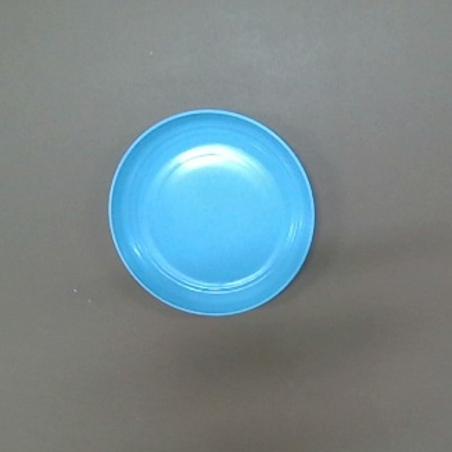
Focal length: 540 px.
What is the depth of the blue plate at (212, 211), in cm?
52.4
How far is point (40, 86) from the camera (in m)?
0.51
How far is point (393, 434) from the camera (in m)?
0.61
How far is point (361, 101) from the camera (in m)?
0.51
